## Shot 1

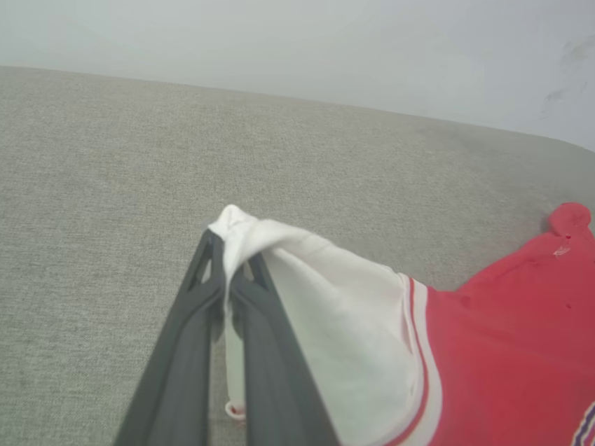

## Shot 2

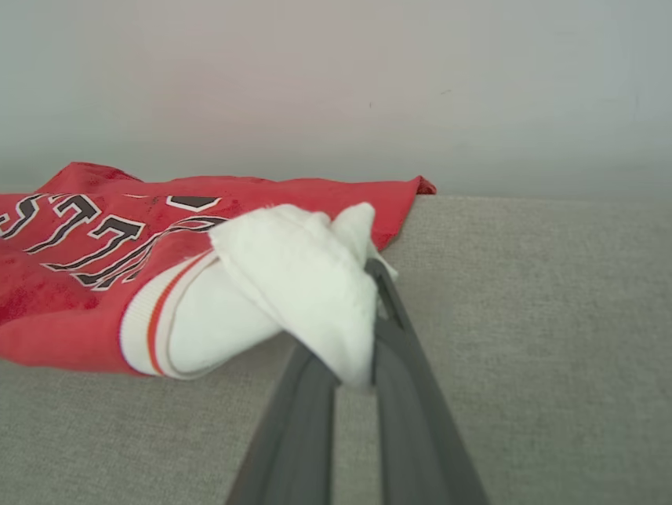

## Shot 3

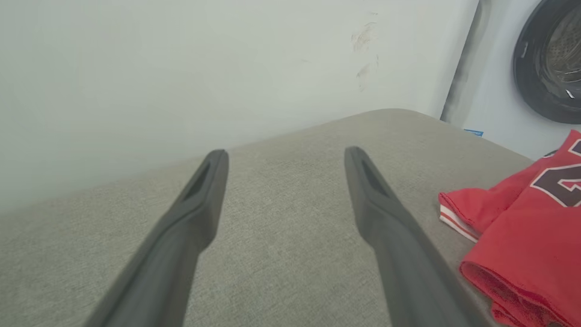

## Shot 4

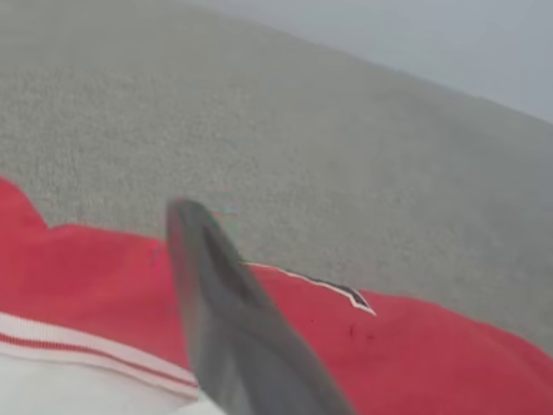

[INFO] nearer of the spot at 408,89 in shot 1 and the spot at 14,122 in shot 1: The spot at 14,122 in shot 1.
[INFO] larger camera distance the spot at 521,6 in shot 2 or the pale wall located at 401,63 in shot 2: The pale wall located at 401,63 in shot 2.
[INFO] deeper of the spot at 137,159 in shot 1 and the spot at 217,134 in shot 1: The spot at 217,134 in shot 1.
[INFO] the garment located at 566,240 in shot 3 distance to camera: 0.248 metres.
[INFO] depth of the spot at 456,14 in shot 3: 0.838 metres.
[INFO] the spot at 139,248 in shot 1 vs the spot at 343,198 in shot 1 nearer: The spot at 139,248 in shot 1.
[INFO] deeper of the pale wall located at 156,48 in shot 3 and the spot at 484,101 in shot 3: The spot at 484,101 in shot 3.
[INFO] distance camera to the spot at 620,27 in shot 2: 0.268 metres.
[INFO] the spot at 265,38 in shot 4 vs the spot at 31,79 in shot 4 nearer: The spot at 31,79 in shot 4.
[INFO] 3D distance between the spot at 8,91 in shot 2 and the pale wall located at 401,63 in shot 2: 0.421 metres.
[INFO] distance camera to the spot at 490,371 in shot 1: 0.212 metres.
